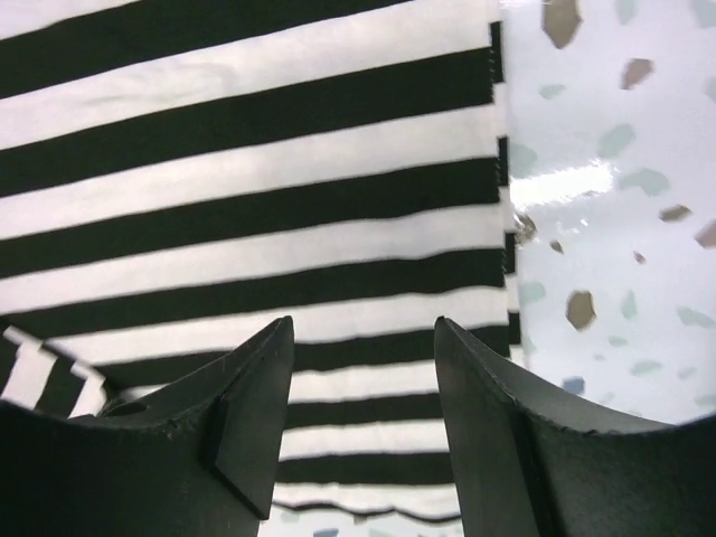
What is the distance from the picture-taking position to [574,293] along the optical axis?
19.2 cm

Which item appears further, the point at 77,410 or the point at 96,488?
the point at 77,410

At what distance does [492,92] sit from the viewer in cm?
16.0

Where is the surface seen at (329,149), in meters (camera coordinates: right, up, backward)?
(-0.015, 0.050, -0.175)

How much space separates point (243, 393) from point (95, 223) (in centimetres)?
15.7

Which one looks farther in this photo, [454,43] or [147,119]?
[147,119]

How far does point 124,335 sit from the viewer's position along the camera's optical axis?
0.750 feet

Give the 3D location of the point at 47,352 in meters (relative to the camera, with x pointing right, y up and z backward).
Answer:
(-0.176, -0.043, -0.240)

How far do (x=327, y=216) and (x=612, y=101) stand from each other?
116 millimetres

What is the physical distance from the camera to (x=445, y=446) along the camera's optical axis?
241 mm

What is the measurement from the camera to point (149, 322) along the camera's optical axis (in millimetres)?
223

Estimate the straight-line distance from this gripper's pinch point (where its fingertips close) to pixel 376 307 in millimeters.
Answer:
56

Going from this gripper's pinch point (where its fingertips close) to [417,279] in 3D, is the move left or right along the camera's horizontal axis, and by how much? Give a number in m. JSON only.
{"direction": "right", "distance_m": 0.024}

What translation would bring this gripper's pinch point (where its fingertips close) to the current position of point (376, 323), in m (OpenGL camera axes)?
(0.006, -0.005, -0.060)

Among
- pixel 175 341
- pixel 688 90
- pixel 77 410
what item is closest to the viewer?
pixel 688 90

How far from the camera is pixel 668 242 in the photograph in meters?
0.18

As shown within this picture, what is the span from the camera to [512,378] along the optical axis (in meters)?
0.09

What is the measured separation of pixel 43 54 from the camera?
0.17m

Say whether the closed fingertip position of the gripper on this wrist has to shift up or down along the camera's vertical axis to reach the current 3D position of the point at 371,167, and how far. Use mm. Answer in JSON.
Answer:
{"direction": "up", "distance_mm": 61}

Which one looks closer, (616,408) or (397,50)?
(397,50)

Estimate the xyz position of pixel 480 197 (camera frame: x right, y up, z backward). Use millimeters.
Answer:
(46, 31, -178)

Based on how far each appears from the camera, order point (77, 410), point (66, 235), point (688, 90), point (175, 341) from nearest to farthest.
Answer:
1. point (688, 90)
2. point (66, 235)
3. point (175, 341)
4. point (77, 410)

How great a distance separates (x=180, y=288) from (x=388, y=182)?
0.370 ft

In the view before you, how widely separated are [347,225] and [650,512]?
0.516 feet

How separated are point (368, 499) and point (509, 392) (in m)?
0.22

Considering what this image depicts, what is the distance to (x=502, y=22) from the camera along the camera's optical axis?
15.0 cm

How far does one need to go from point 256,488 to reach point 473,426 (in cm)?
5.1
